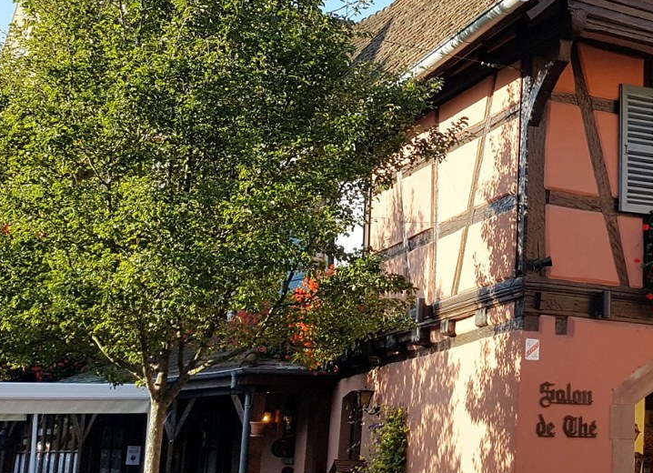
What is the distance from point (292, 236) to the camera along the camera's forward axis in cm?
1003

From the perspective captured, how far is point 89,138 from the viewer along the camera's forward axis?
32.4 feet

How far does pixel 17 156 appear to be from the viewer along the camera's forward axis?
33.2ft

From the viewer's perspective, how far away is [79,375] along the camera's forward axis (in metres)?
20.1

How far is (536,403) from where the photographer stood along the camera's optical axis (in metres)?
10.7

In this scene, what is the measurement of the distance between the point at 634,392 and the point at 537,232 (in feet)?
5.69

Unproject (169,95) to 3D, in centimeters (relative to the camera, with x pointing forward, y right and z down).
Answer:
(982, -121, -110)

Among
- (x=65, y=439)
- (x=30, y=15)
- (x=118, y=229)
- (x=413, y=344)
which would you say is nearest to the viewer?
(x=118, y=229)

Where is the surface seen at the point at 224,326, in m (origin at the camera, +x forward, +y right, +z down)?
(10.77, -0.85, 0.74)

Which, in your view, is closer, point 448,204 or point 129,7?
point 129,7

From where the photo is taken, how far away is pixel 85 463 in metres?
20.5

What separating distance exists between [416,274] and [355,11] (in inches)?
141

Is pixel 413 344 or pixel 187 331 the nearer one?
pixel 187 331

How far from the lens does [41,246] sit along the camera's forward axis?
32.7ft

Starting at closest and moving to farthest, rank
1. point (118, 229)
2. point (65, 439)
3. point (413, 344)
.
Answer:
point (118, 229), point (413, 344), point (65, 439)

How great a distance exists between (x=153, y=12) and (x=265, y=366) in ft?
21.6

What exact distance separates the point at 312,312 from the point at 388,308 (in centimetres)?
172

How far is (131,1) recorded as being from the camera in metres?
10.3

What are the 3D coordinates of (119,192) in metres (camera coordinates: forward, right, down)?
(9.82, -1.58, -0.35)

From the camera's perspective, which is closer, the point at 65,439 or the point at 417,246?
the point at 417,246

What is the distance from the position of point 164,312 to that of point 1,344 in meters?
3.46

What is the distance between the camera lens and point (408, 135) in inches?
464

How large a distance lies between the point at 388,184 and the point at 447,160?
146cm
